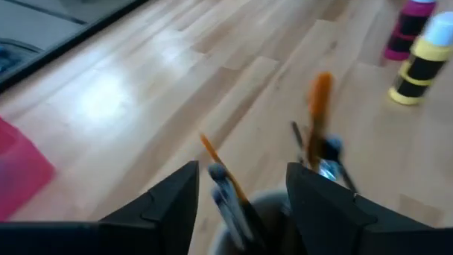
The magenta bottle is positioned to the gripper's right.
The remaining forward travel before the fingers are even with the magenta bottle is 235 millimetres.
